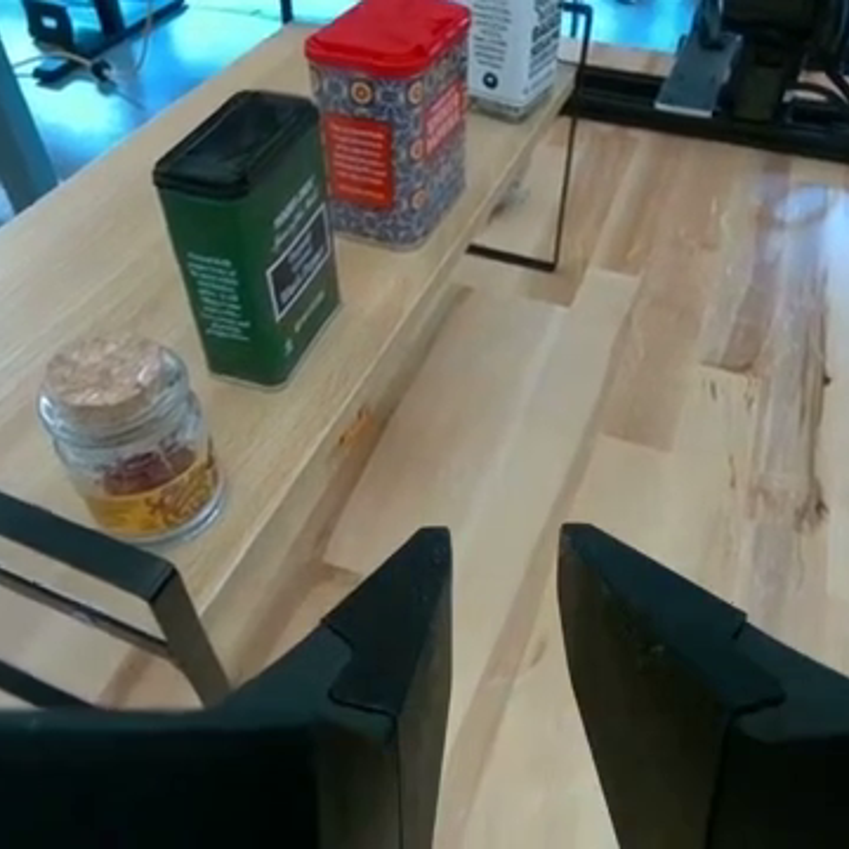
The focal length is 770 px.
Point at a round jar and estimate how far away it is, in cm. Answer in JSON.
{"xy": [119, 409], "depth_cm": 18.9}
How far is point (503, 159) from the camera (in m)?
0.39
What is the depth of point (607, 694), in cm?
7.9
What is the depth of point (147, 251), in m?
0.33
